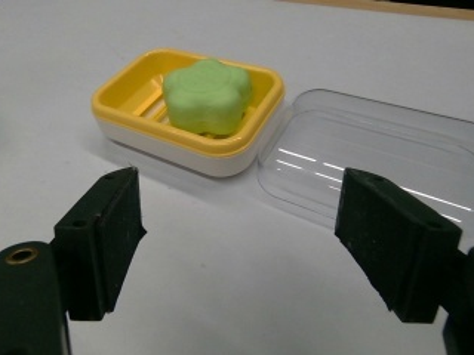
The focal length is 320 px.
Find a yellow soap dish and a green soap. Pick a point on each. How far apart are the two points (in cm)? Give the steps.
Yellow soap dish: pixel (194, 139), depth ~ 19.9 cm
Green soap: pixel (206, 95), depth ~ 21.2 cm
Difference across the image ~ 3.2 cm
Depth difference = 21.2 - 19.9 = 1.3 cm
Straight-line distance = sqrt(difference across the image**2 + depth difference**2) = sqrt(3.2**2 + 1.3**2) = 3.5 cm
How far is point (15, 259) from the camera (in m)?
0.066
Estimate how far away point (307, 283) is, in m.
0.171
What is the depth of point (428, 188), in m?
0.199
